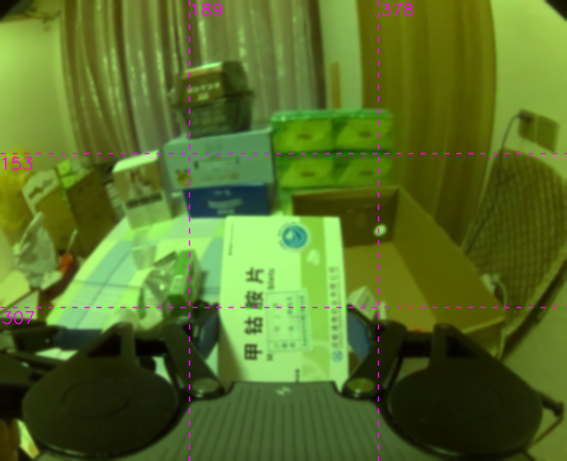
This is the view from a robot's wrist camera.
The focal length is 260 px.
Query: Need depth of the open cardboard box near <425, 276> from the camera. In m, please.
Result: 0.392
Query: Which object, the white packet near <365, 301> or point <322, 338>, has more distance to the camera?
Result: white packet near <365, 301>
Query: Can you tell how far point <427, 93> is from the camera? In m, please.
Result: 0.614
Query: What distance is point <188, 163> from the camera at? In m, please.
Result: 0.600
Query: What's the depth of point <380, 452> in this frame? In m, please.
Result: 0.036
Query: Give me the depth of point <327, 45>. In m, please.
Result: 1.019
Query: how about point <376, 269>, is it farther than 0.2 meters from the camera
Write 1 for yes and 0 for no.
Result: 1
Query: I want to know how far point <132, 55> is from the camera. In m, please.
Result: 1.141
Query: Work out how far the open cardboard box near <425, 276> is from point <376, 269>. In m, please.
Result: 0.100
